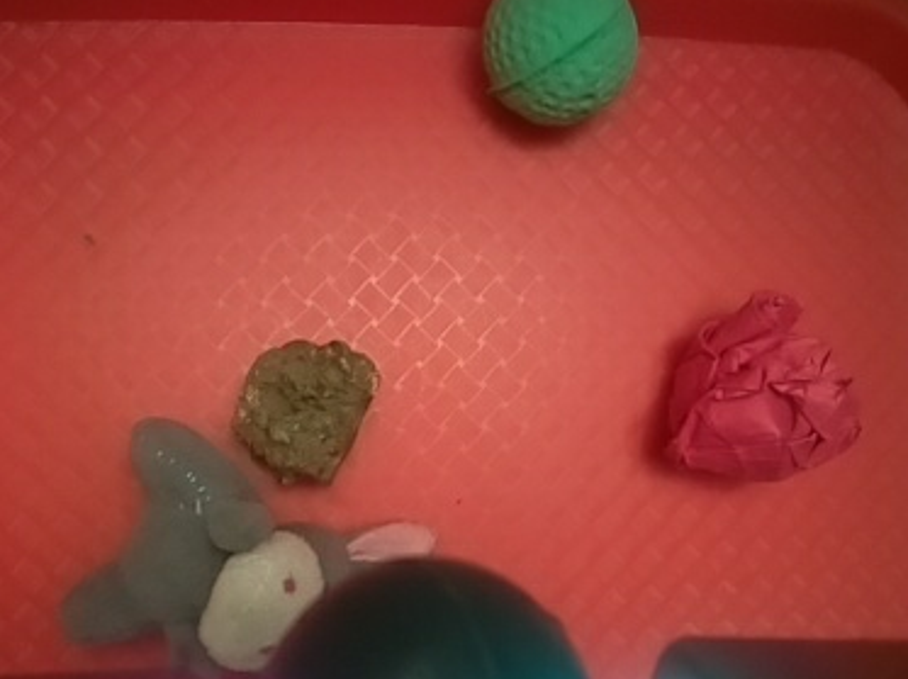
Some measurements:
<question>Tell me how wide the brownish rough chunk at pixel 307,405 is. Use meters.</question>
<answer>About 0.029 meters.</answer>
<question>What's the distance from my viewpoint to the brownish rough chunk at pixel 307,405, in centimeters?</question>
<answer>About 19.0 centimeters.</answer>
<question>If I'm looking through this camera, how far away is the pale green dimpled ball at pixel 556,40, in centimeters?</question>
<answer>About 18.6 centimeters.</answer>
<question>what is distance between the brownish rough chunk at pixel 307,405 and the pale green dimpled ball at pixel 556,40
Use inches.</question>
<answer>About 4.1 inches.</answer>
